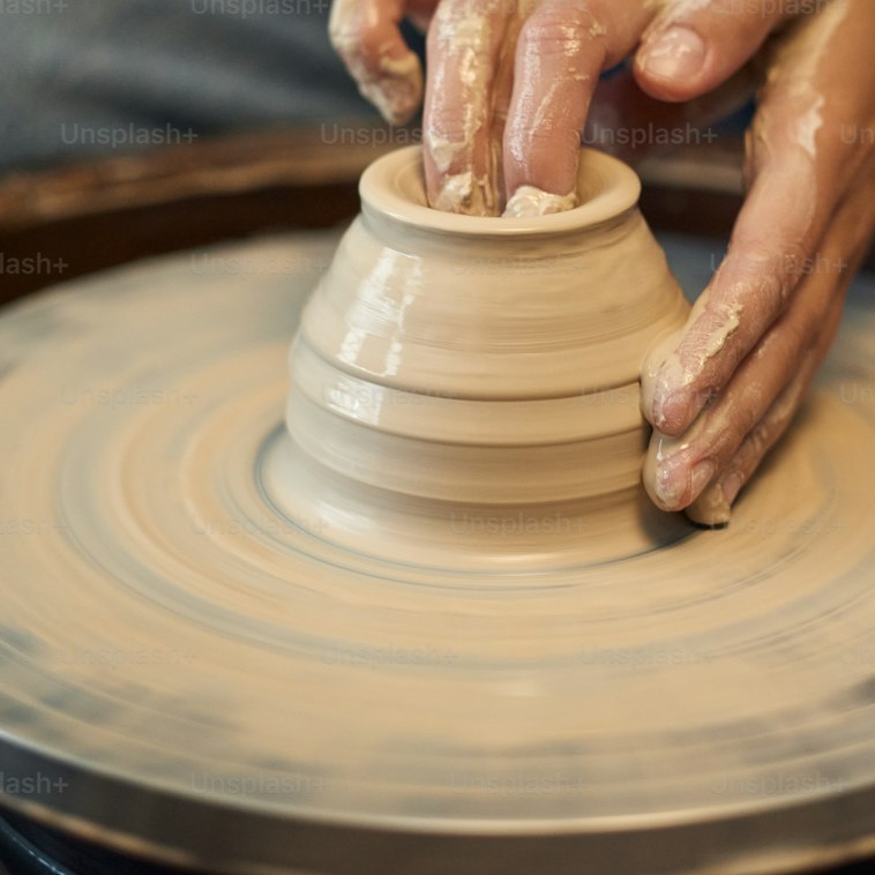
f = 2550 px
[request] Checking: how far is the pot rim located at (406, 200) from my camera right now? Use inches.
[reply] 34.7 inches from the camera.
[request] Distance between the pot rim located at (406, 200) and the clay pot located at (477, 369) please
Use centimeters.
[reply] Close to 7.5 centimeters.
